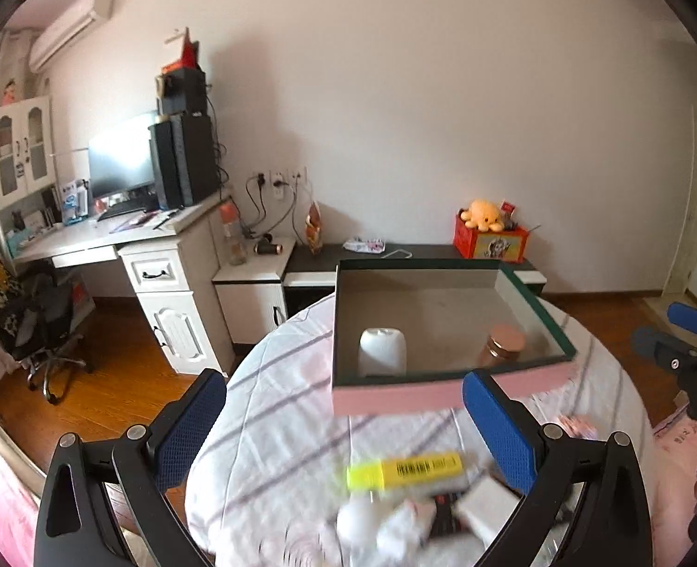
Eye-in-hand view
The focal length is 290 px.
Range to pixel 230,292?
about 1091 mm
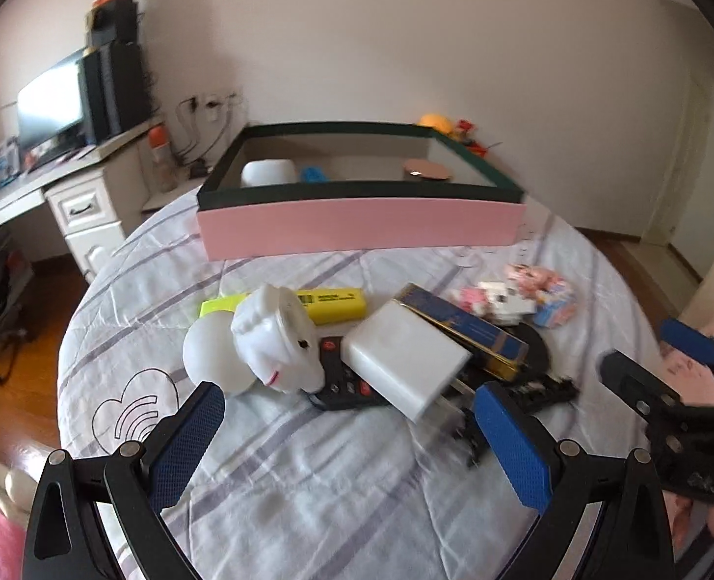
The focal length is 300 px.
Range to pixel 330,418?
about 137 mm
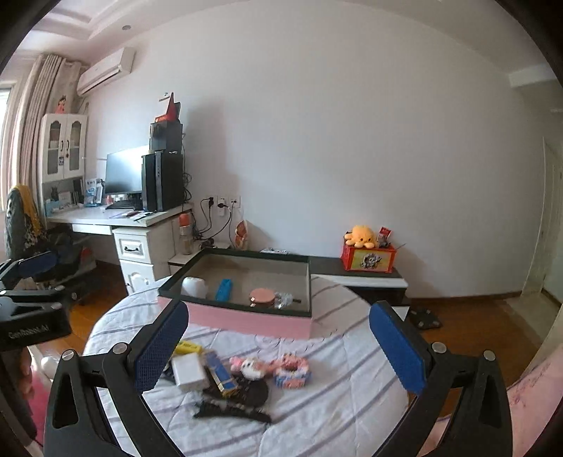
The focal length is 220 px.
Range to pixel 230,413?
about 188 mm
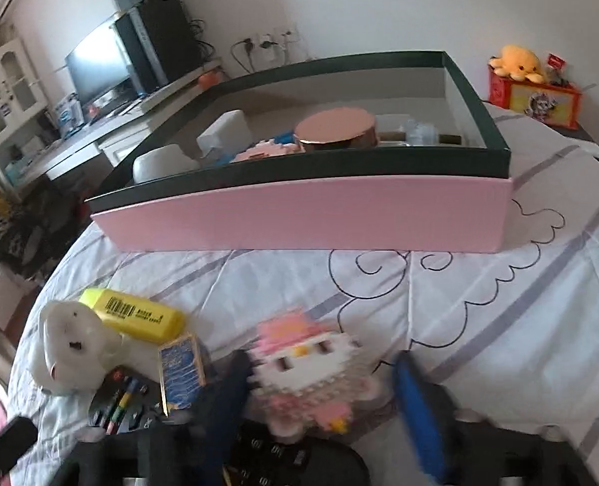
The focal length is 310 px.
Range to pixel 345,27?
about 960 mm
